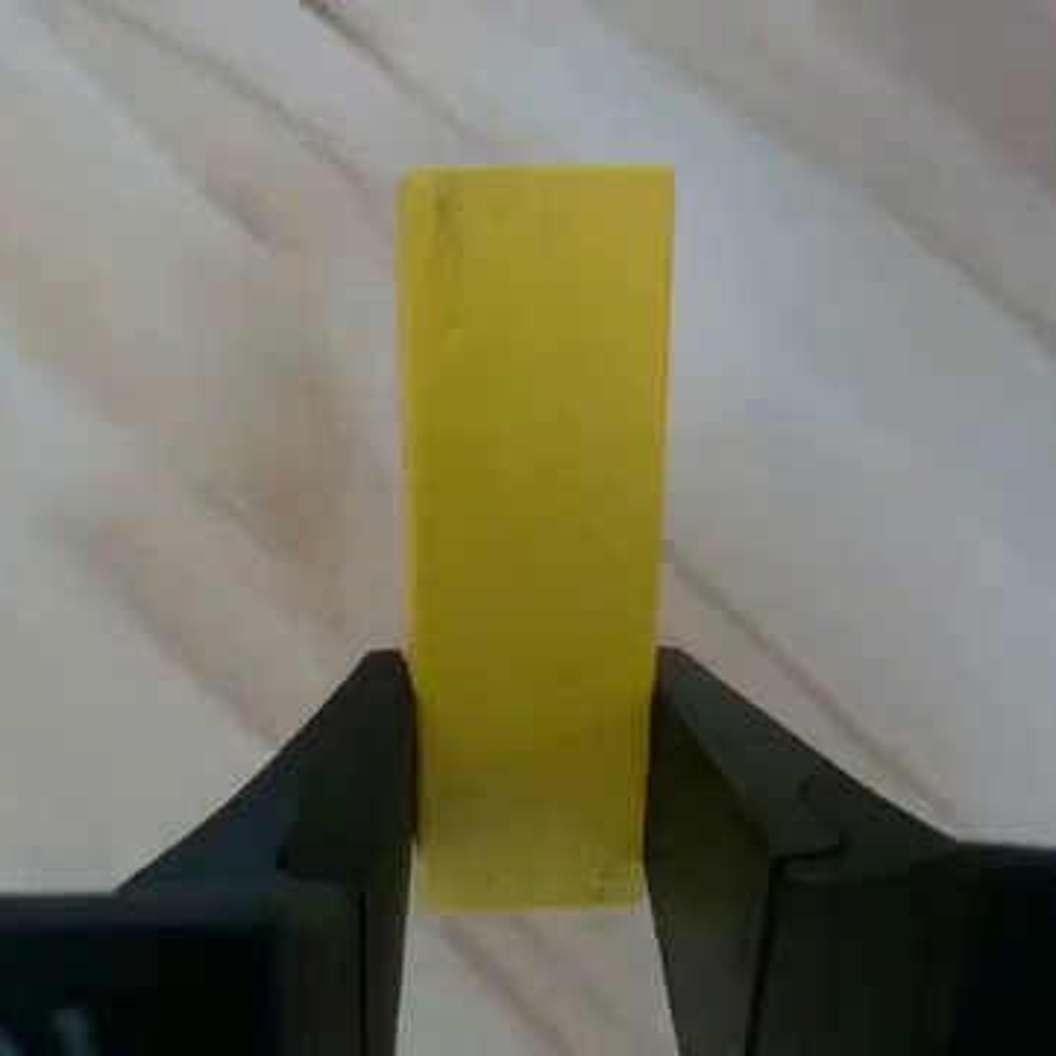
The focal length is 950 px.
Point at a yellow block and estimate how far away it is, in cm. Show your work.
Position in the image: (532, 244)
Endpoints: (535, 168), (535, 904)
Span in the image = 904 - 168 = 736 px
Real span: about 7.0 cm
Distance from the camera = focal length * real span / span in the image = 950 * 7.0 / 736 = 9.0 cm
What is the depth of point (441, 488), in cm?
8.9
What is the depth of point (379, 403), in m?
0.16
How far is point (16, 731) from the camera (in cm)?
17.4
